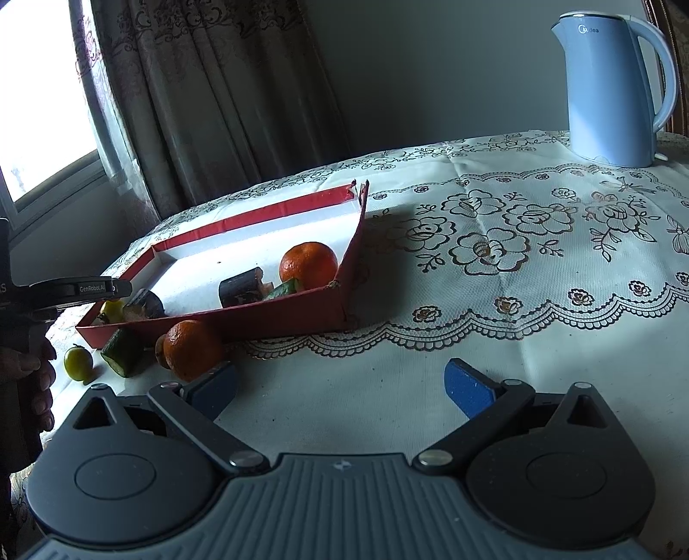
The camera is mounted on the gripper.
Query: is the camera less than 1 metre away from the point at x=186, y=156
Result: yes
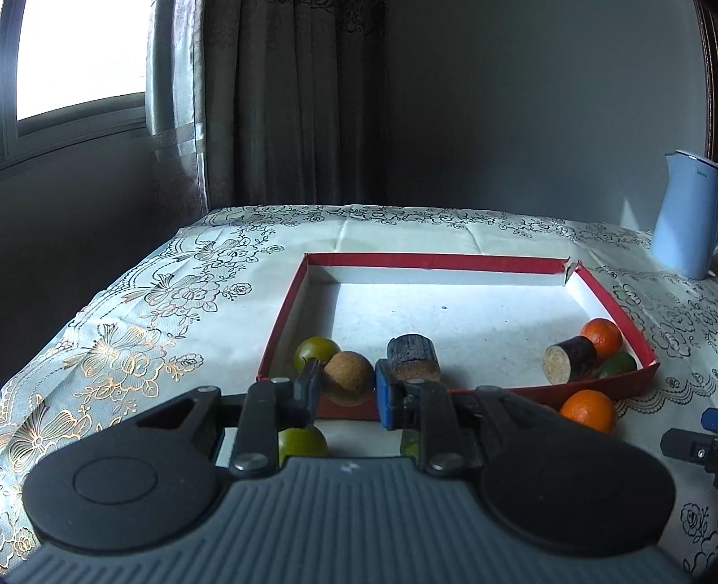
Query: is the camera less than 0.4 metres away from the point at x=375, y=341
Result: yes
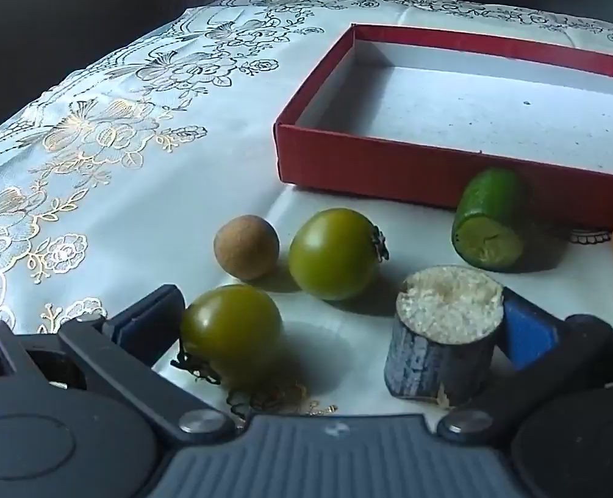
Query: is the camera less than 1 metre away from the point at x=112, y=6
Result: yes
